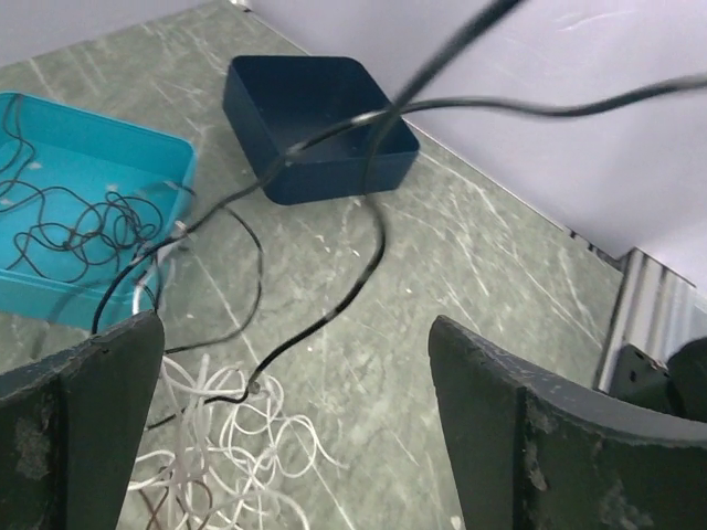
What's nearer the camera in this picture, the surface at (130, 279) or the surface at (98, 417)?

the surface at (98, 417)

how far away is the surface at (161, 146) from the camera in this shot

44.3 cm

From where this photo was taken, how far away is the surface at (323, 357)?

42.4 cm

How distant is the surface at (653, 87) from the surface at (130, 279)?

60.6 cm

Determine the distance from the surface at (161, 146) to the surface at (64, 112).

9.0 cm

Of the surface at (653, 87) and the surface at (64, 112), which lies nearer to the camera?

the surface at (64, 112)

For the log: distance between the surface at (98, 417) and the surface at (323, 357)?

32.9 cm

